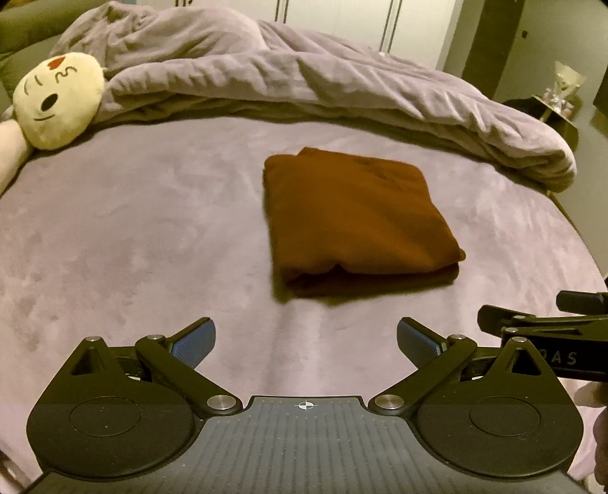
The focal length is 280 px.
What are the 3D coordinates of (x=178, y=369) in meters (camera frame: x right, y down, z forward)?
(-0.035, 0.032, 0.069)

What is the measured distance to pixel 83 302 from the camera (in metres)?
0.251

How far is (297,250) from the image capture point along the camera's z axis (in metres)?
0.275

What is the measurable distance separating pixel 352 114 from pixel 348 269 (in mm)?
492

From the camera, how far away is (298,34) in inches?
34.77

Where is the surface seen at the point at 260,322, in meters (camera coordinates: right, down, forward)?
(-0.042, 0.067, 0.272)

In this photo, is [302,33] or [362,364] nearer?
[362,364]

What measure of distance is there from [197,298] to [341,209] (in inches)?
7.20

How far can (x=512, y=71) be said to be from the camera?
178.8cm

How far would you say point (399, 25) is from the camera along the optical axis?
4.777 feet

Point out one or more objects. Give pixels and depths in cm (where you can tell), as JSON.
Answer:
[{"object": "mauve bed sheet", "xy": [133, 236], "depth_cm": 32.6}, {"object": "brown garment", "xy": [357, 220], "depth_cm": 30.2}, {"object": "cream plush toy", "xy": [57, 103]}, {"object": "bunched mauve duvet", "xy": [304, 84], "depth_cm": 55.8}]

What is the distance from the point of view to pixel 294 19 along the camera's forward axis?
4.969 ft

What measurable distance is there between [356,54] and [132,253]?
3.436ft

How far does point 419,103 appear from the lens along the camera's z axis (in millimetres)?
550

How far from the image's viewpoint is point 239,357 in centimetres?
24.5

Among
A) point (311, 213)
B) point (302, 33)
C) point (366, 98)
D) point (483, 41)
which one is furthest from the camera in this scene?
point (483, 41)

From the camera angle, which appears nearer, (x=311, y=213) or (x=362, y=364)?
(x=362, y=364)

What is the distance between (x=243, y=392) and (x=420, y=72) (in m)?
1.140
